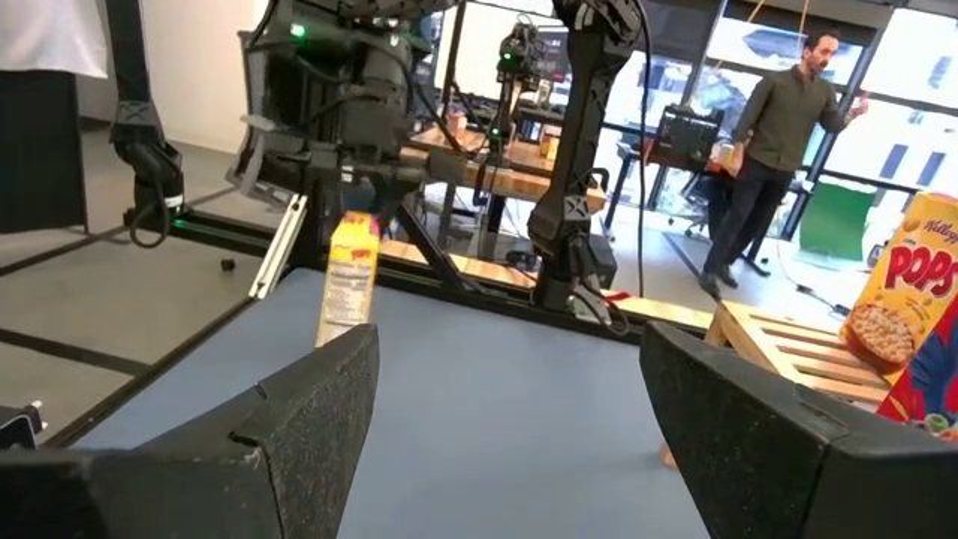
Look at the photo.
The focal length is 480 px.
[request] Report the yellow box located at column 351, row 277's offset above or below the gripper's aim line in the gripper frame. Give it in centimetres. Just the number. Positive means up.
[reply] -11.2
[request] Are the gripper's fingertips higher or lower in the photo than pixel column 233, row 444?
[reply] higher
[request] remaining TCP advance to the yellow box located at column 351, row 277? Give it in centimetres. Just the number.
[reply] 31.5
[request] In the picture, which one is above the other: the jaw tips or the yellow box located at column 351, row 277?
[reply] the yellow box located at column 351, row 277
